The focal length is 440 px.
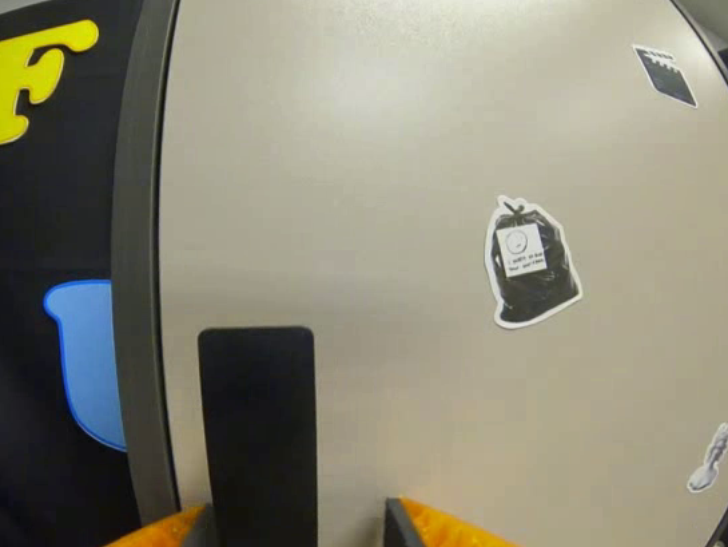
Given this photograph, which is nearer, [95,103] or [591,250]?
[591,250]

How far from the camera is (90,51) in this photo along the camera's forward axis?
562mm

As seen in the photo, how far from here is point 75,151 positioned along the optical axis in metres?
0.556

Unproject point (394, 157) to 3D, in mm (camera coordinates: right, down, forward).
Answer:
(12, -49, 156)

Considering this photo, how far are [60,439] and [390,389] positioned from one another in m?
0.642

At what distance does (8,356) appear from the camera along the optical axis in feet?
1.651

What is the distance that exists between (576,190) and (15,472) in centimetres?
82.4

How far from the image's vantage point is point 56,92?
1.794 feet

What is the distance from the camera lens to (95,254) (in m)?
0.560

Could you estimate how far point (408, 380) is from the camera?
15.1 cm

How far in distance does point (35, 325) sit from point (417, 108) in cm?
65.1

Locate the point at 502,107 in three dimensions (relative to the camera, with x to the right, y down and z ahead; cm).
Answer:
(5.9, -7.9, 16.4)

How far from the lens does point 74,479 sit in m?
0.506

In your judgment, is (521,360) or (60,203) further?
(60,203)

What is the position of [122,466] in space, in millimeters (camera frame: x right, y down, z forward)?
(-364, 333, 532)

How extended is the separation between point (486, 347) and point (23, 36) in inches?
37.64

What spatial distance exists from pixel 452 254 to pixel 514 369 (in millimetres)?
56

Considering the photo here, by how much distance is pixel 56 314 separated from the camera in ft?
1.752

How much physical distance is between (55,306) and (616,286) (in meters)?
0.676

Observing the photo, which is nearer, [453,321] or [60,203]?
[453,321]

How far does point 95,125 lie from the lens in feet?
1.855
